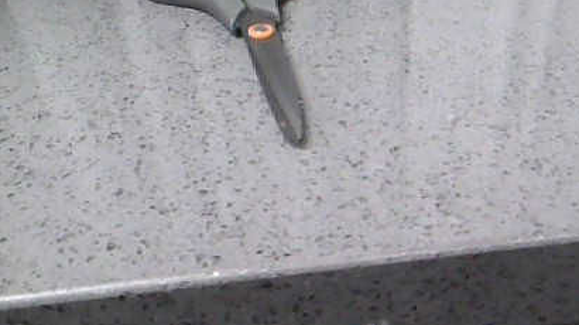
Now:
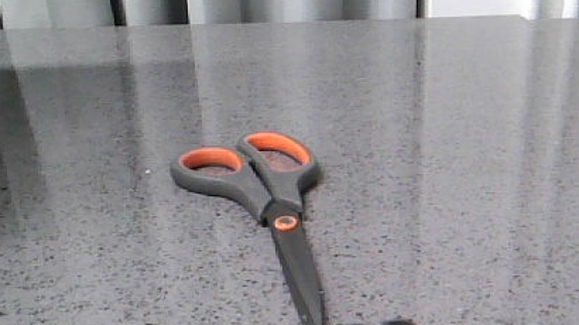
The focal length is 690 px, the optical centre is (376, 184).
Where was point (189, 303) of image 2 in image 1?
[158, 112]
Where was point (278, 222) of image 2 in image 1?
[253, 30]
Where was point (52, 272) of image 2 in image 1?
[7, 82]
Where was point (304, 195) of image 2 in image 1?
[282, 6]
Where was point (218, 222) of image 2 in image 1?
[187, 33]
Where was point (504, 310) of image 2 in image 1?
[498, 116]
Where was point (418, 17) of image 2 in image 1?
out of view
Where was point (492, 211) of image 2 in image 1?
[487, 20]
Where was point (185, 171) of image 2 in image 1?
out of view
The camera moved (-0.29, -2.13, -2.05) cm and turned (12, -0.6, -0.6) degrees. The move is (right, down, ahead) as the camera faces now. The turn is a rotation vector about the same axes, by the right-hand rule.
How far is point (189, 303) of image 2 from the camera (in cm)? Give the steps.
Match in image 1: (158, 112)
Lens distortion: small
Corrected for the turn = (158, 112) rotated by (-12, 0.6, 0.6) degrees = (166, 255)
Parallax in y = 255 - 303 = -48 px
Pixels from centre = 255 - 184 = 71 px
Depth = (focal length * move down - pixels from centre * move ahead) / parallax = (690 * (-2.13) - 71 * (-2.05)) / (-48) = (-1469.7 - (-145.55)) / (-48) = -1324.15 / (-48) = 27.6 cm
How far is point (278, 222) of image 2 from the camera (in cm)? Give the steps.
Match in image 1: (253, 30)
Lens distortion: small
Corrected for the turn = (253, 30) rotated by (-12, 0.6, 0.6) degrees = (264, 176)
Parallax in y = 176 - 222 = -46 px
Pixels from centre = 176 - 184 = -8 px
Depth = (focal length * move down - pixels from centre * move ahead) / parallax = (690 * (-2.13) - (-8) * (-2.05)) / (-46) = (-1469.7 - 16.4) / (-46) = -1486.1 / (-46) = 32.3 cm
